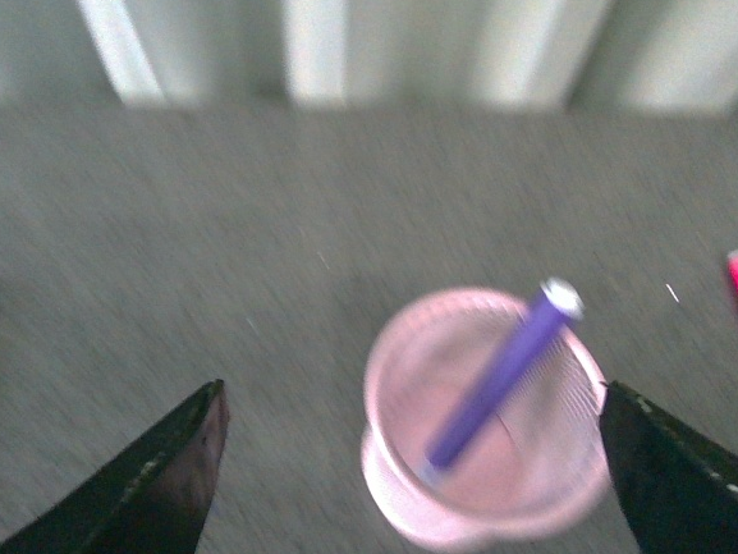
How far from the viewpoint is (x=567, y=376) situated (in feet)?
0.649

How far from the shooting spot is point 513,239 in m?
0.356

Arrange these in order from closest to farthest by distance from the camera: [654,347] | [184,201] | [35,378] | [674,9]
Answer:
[35,378] < [654,347] < [184,201] < [674,9]

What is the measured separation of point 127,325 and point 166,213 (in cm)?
8.8

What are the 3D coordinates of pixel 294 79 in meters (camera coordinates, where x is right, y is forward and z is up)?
(-0.062, 0.432, 0.165)

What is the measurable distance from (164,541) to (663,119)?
50.6cm

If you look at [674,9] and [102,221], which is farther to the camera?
[674,9]

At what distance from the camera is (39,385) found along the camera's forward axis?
269mm

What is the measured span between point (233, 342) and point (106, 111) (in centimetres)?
23.6

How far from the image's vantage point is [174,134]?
39.1cm

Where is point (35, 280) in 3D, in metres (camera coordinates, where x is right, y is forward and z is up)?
(-0.204, 0.307, -0.002)

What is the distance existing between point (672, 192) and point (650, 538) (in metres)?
0.383

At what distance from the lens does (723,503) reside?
0.069 m

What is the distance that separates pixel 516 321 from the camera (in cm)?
20.1

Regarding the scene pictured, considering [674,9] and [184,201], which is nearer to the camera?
[184,201]

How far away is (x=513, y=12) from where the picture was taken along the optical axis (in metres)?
0.399

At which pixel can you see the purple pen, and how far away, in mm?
(495, 385), 195 mm

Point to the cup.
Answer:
(399,486)

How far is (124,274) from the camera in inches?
12.40
